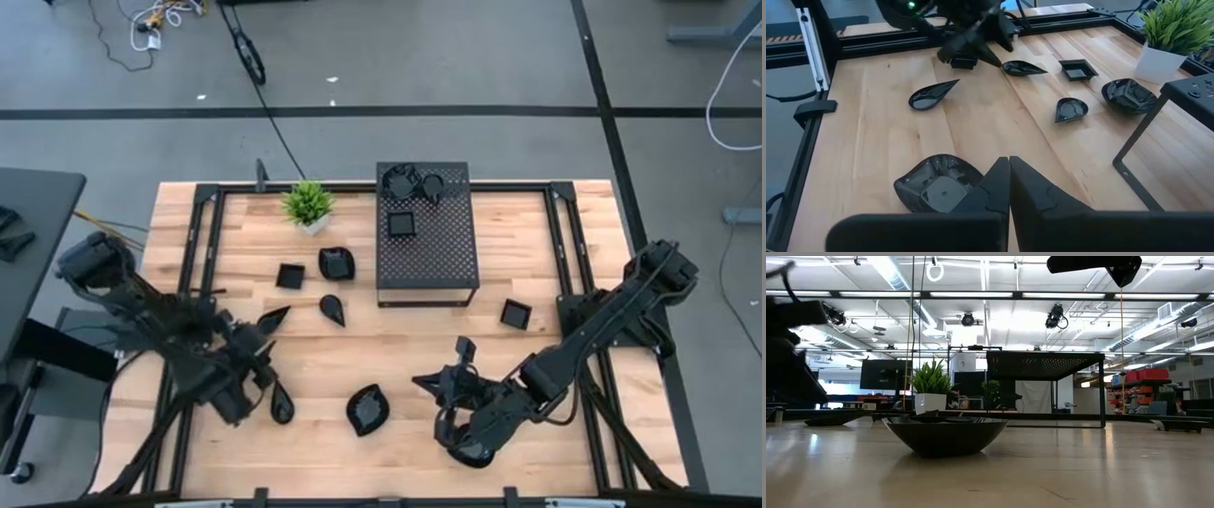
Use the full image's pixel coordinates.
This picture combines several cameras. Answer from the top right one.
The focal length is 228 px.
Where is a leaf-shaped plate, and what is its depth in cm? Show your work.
Location: (937, 183)
Opposite edges: (907, 207), (967, 162)
Size in the image = sqrt((967 - 907)**2 + (207 - 162)**2) = 75 px
Actual size ~ 8.5 cm
Distance from the camera = focal length * actual size / size in the image = 228 * 8.5 / 75 = 25.8 cm
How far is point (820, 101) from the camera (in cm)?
38.3
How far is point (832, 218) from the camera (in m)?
0.26
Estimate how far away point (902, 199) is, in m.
0.25
